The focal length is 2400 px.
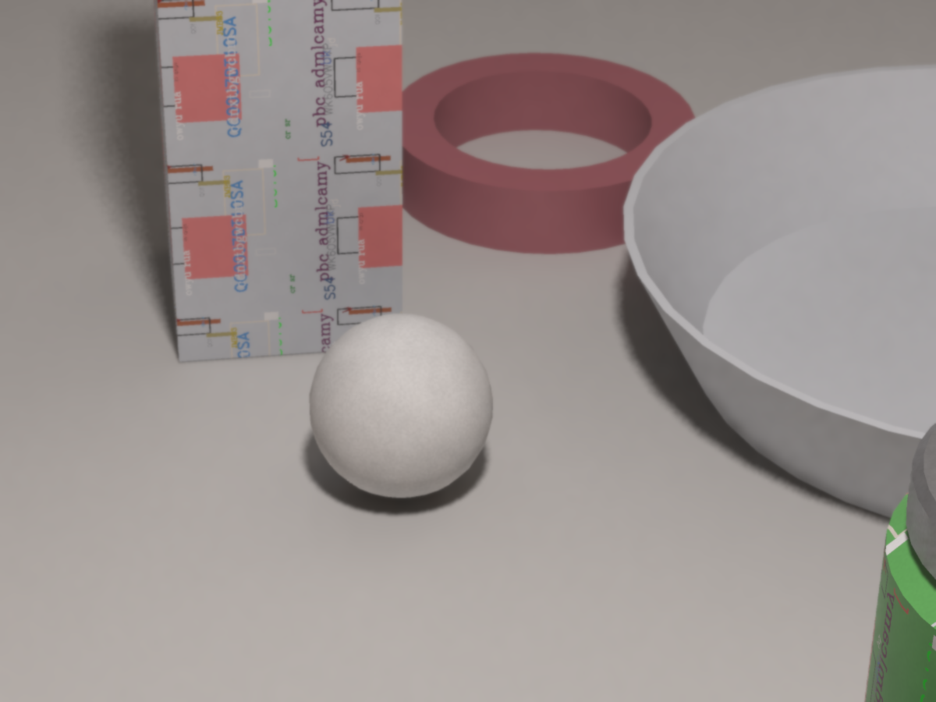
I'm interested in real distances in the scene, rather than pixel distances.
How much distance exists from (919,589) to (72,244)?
414 mm

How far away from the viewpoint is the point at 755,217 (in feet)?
2.628

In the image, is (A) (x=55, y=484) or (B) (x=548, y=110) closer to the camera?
(A) (x=55, y=484)

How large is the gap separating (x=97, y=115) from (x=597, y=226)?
0.204 meters

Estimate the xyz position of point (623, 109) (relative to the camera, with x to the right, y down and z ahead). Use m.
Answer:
(0.056, -0.086, 0.861)

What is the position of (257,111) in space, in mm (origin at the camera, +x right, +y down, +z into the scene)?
(-62, -70, 702)

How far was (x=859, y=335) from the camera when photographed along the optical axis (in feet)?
2.478

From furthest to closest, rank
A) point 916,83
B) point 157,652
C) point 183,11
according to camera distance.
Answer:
point 916,83 → point 183,11 → point 157,652

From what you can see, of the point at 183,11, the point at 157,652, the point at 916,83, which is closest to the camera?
the point at 157,652

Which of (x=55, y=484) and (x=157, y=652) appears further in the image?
(x=55, y=484)

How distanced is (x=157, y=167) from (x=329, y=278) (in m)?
0.142

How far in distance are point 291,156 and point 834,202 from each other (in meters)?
0.208

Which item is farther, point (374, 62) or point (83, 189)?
point (83, 189)

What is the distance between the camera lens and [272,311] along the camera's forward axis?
2.425ft

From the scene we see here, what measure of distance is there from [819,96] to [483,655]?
278mm

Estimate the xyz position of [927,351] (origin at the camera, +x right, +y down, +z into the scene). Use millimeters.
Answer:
(143, 0, 748)

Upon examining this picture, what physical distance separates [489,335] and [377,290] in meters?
0.042

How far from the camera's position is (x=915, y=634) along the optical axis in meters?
0.465

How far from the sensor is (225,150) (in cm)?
70.7

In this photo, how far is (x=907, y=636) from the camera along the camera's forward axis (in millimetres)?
469

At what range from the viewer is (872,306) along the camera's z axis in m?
0.771

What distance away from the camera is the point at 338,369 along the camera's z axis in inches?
26.05

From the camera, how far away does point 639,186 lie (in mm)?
751
